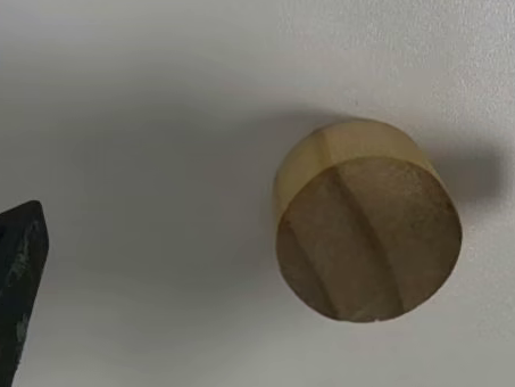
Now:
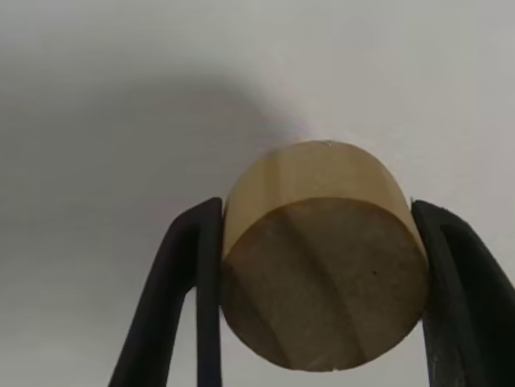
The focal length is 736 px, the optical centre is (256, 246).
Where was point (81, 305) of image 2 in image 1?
[127, 317]
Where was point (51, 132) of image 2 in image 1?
[106, 128]
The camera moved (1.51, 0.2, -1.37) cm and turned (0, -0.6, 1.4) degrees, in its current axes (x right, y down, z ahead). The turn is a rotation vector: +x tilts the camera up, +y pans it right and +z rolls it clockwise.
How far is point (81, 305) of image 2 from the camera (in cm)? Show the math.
In image 1: (127, 317)
Lens distortion: small
Without the rotation = (127, 317) rotated by (0, 0.6, -1.4) degrees = (137, 320)
Shift in x = 137 - 81 = 56 px
Pixels from centre = 137 - 256 = -119 px
Depth = (focal length · move right - pixels from centre · move ahead) / shift = (736 · 1.51 - (-119) · (-1.37)) / 56 = (1111.36 - 163.03) / 56 = 948.33 / 56 = 16.9 cm
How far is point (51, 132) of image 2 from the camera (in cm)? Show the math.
In image 1: (106, 128)
Lens distortion: small
Without the rotation = (106, 128) rotated by (0, 0.6, -1.4) degrees = (111, 132)
Shift in x = 111 - 51 = 60 px
Pixels from centre = 111 - 256 = -145 px
Depth = (focal length · move right - pixels from centre · move ahead) / shift = (736 · 1.51 - (-145) · (-1.37)) / 60 = (1111.36 - 198.65) / 60 = 912.71 / 60 = 15.2 cm
